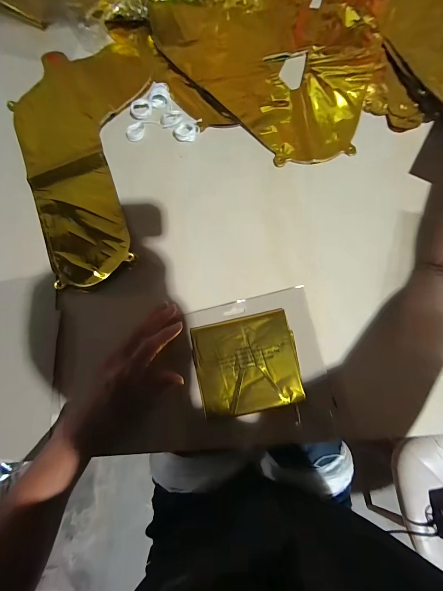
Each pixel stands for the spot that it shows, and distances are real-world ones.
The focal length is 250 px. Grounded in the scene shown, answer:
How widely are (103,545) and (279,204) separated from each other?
1.457 metres

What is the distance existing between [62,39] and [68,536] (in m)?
1.615

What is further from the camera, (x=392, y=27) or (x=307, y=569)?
(x=392, y=27)

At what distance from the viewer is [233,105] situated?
0.404 m

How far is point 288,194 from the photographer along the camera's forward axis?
0.376 meters

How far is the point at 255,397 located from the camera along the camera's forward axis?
32.2 cm

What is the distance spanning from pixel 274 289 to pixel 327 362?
0.116 metres

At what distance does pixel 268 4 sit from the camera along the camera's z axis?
43.2 centimetres

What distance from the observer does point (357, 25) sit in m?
0.416

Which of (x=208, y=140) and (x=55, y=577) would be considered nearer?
(x=208, y=140)

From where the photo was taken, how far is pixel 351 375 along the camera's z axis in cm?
32.6

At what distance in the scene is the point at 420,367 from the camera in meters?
0.330

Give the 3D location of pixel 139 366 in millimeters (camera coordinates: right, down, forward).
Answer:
(-91, 78, 282)

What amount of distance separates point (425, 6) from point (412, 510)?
997 mm

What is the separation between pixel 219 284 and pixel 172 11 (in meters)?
0.461

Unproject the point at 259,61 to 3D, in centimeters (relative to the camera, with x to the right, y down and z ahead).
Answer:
(6.3, -38.6, 41.7)

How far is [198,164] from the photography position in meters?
0.389

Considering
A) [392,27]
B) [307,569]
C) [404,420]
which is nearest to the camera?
[404,420]

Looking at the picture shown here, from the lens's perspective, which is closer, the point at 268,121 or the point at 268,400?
the point at 268,400

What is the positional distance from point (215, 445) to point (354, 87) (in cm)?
56.3

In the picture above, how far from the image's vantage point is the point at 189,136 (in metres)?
0.394

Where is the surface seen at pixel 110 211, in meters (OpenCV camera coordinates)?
(-0.166, -0.125, 0.379)

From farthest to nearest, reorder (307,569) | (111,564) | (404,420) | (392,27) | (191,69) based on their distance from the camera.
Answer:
(111,564), (392,27), (191,69), (307,569), (404,420)
